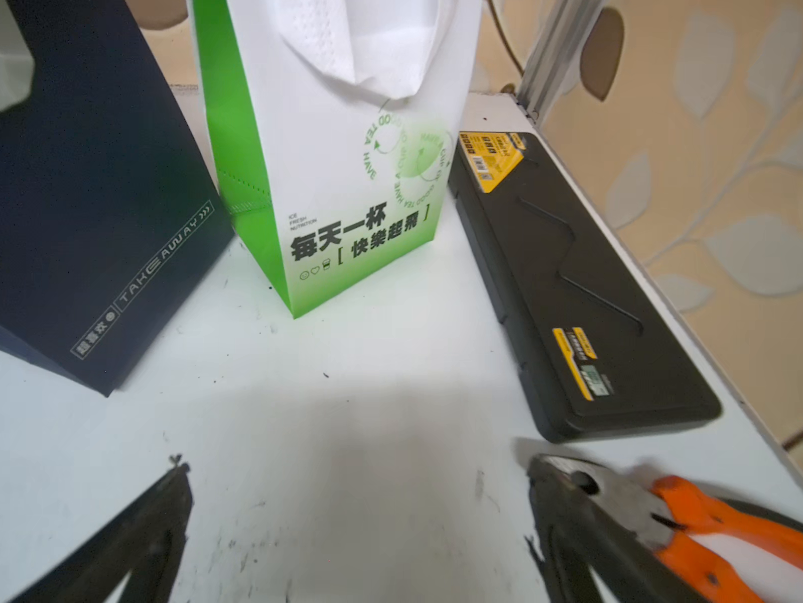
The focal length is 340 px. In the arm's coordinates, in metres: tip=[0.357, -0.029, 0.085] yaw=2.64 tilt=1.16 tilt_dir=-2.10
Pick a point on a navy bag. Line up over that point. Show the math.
Navy bag: pixel (22, 208)
Going straight down, the gripper lands at: (344, 529)
Gap right in the image ≈ -0.131 m
Gap up in the image ≈ 0.082 m
Image right, in the arm's axes = (cos(yaw), sin(yaw)) = (cos(2.64), sin(2.64)) = (-0.877, 0.481)
Image up, in the arm's axes = (-sin(yaw), cos(yaw)) = (-0.481, -0.877)
Move = gap right · image right + gap up · image up = -0.131 · (-0.877, 0.481) + 0.082 · (-0.481, -0.877) = (0.075, -0.135) m
New position = tip + move = (0.357, -0.029) + (0.075, -0.135) = (0.432, -0.164) m
Distance to move = √(0.075² + (-0.135)²) = 0.154 m
Lined up before the move (within 0.02 m)? 0.154 ≥ 0.02, so no
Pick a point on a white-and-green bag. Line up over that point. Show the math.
White-and-green bag: pixel (335, 182)
Going straight down, the gripper lands at: (344, 529)
Gap right in the image ≈ -0.013 m
Gap up in the image ≈ 0.121 m
Image right, in the arm's axes = (cos(yaw), sin(yaw)) = (cos(2.64), sin(2.64)) = (-0.877, 0.481)
Image up, in the arm's axes = (-sin(yaw), cos(yaw)) = (-0.481, -0.877)
Move = gap right · image right + gap up · image up = -0.013 · (-0.877, 0.481) + 0.121 · (-0.481, -0.877) = (-0.047, -0.112) m
New position = tip + move = (0.357, -0.029) + (-0.047, -0.112) = (0.310, -0.141) m
Distance to move = √((-0.047)² + (-0.112)²) = 0.121 m
Lined up before the move (within 0.02 m)? 0.121 ≥ 0.02, so no
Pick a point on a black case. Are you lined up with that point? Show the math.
Black case: pixel (595, 287)
Going straight down, the gripper lands at: (344, 529)
Gap right in the image ≈ 0.152 m
Gap up in the image ≈ 0.119 m
Image right, in the arm's axes = (cos(yaw), sin(yaw)) = (cos(2.64), sin(2.64)) = (-0.877, 0.481)
Image up, in the arm's axes = (-sin(yaw), cos(yaw)) = (-0.481, -0.877)
Move = gap right · image right + gap up · image up = 0.152 · (-0.877, 0.481) + 0.119 · (-0.481, -0.877) = (-0.191, -0.031) m
New position = tip + move = (0.357, -0.029) + (-0.191, -0.031) = (0.166, -0.060) m
Distance to move = √((-0.191)² + (-0.031)²) = 0.193 m
Lined up (within 0.02 m)? 0.193 ≥ 0.02, so no
